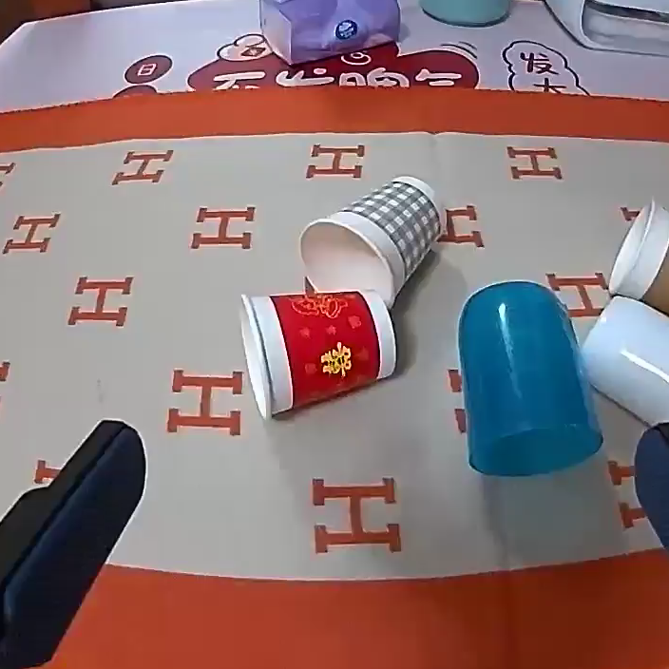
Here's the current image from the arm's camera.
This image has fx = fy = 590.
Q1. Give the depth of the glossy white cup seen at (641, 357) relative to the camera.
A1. Close to 316 millimeters.

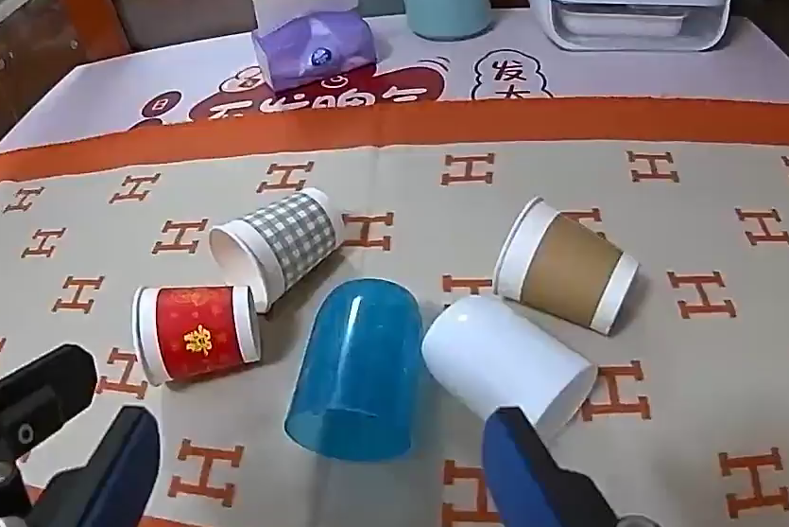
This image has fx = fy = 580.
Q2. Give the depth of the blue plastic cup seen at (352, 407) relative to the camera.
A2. Close to 306 millimeters.

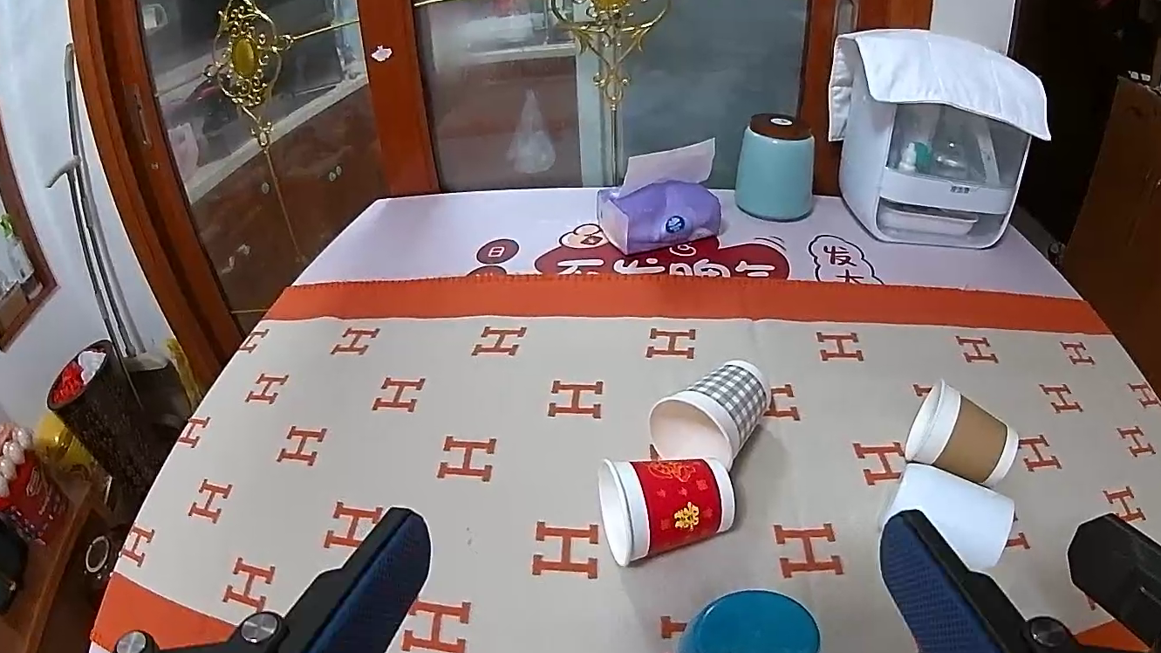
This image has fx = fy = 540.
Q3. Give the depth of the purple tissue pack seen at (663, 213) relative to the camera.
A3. Close to 656 millimeters.

